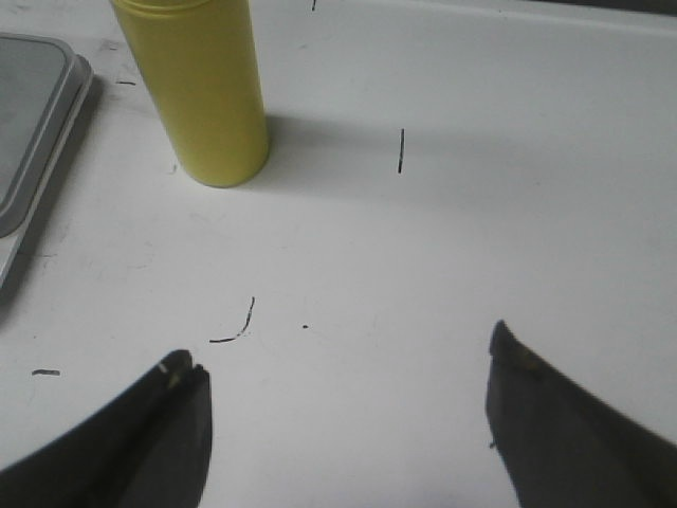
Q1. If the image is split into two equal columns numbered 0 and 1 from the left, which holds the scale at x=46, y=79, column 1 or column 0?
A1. column 0

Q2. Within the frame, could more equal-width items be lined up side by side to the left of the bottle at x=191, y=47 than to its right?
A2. no

